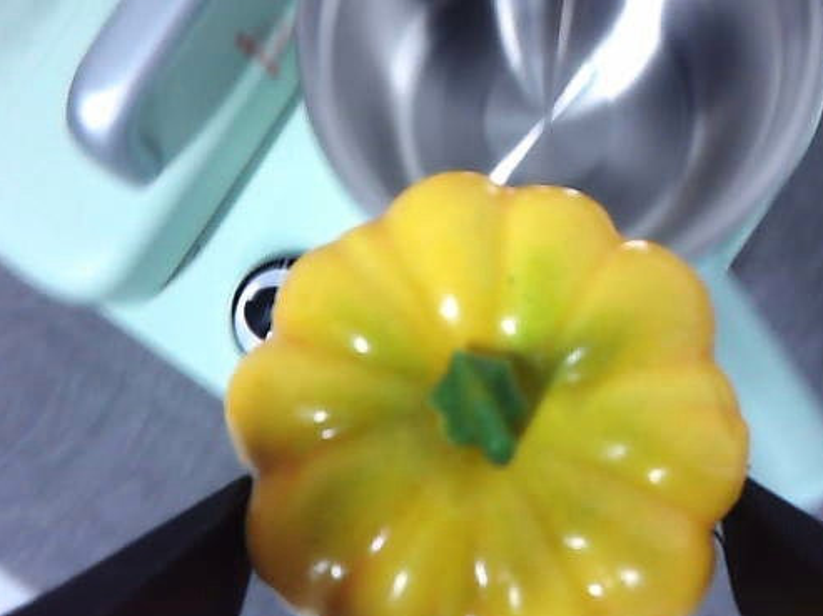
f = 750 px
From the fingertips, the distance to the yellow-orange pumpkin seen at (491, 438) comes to 3.8cm.
